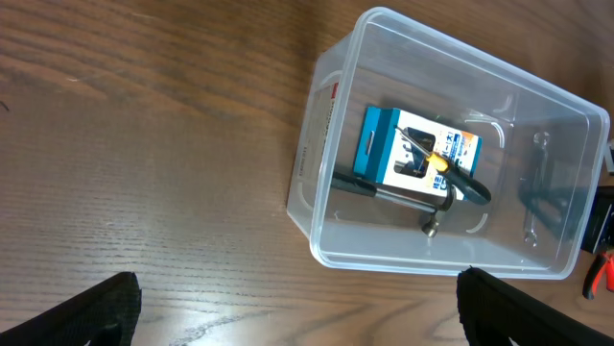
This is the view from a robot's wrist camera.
| the container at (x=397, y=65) left/right from fingers | right 0.09 m |
| claw tip to the black-handled screwdriver at (x=474, y=190) distance | 0.30 m |
| in-hand camera vertical offset from the gripper's centerline to the container | up 0.03 m |
| the container forward distance from tips along the tool axis | 0.26 m |
